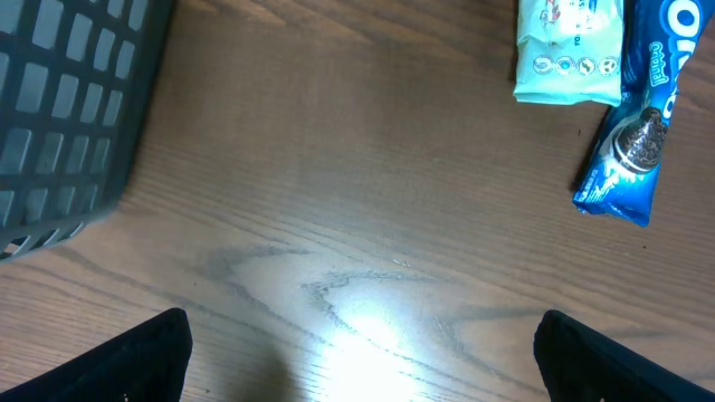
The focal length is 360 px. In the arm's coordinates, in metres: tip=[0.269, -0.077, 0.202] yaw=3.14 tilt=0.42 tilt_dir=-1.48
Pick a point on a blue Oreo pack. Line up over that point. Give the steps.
Blue Oreo pack: at (666, 22)
Where the gripper would land: (367, 232)
Gap right in the image ≈ 0.202 m
Gap up in the image ≈ 0.152 m
Image right, in the arm's axes = (cos(yaw), sin(yaw)) = (cos(3.14), sin(3.14)) = (-1.000, 0.002)
Image up, in the arm's axes = (-sin(yaw), cos(yaw)) = (-0.002, -1.000)
Move = gap right · image right + gap up · image up = 0.202 · (-1.000, 0.002) + 0.152 · (-0.002, -1.000) = (-0.202, -0.152) m
Goal = tip + move = (0.269, -0.077) + (-0.202, -0.152) = (0.067, -0.229) m
Length of the move = √((-0.202)² + (-0.152)²) = 0.253 m
Lined up before moving (within 0.02 m)? 0.253 ≥ 0.02, so no
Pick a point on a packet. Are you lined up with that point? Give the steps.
Packet: at (570, 35)
Where the gripper would land: (367, 232)
Gap right in the image ≈ 0.144 m
Gap up in the image ≈ 0.149 m
Image right, in the arm's axes = (cos(yaw), sin(yaw)) = (cos(3.14), sin(3.14)) = (-1.000, 0.002)
Image up, in the arm's axes = (-sin(yaw), cos(yaw)) = (-0.002, -1.000)
Move = gap right · image right + gap up · image up = 0.144 · (-1.000, 0.002) + 0.149 · (-0.002, -1.000) = (-0.144, -0.149) m
Goal = tip + move = (0.269, -0.077) + (-0.144, -0.149) = (0.125, -0.226) m
Length of the move = √((-0.144)² + (-0.149)²) = 0.207 m
Lined up (within 0.02 m)? 0.207 ≥ 0.02, so no
